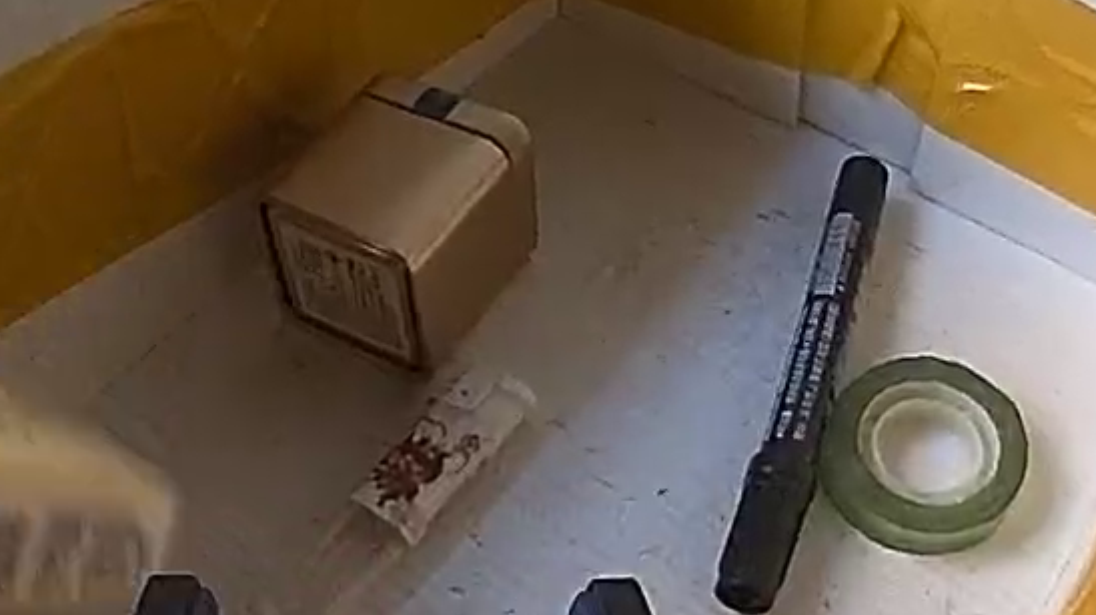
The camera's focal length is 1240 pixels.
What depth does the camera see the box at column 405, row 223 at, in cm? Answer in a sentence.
The estimated depth of the box at column 405, row 223 from the camera is 27.2cm.
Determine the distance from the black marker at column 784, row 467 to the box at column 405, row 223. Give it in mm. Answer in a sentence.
The estimated distance from the box at column 405, row 223 to the black marker at column 784, row 467 is 98mm.
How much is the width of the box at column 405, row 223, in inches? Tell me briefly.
Measured across, the box at column 405, row 223 comes to 2.2in.
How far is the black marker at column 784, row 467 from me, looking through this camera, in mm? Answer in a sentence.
The black marker at column 784, row 467 sits 254mm from the camera.
